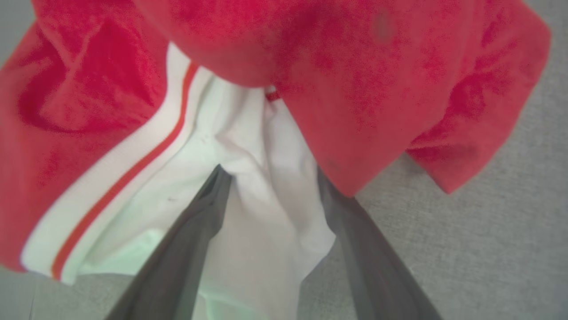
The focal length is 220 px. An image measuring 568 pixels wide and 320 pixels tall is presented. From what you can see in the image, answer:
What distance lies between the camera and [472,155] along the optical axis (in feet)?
0.308

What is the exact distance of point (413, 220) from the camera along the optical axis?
11.3 centimetres

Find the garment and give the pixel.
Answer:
[377, 80]

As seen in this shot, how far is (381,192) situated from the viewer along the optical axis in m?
0.115

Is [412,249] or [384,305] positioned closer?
[384,305]

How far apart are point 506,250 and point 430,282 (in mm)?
45

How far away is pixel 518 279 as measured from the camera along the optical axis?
107 millimetres

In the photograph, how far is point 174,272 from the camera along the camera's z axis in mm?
58

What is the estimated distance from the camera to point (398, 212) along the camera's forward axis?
0.114 m

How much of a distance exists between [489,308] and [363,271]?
0.111 meters

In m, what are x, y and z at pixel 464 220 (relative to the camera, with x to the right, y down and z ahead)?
(0.096, 0.035, 0.111)

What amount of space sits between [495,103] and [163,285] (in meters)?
0.133

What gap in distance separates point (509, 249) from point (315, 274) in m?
0.105

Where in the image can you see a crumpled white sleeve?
(266, 213)

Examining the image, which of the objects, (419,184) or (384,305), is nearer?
(384,305)

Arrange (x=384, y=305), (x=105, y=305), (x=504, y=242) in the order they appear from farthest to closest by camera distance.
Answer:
(x=105, y=305) > (x=504, y=242) > (x=384, y=305)

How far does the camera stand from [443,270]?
110 millimetres

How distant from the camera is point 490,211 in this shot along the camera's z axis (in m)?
0.111

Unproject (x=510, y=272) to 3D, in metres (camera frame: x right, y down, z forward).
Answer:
(0.121, 0.064, 0.108)
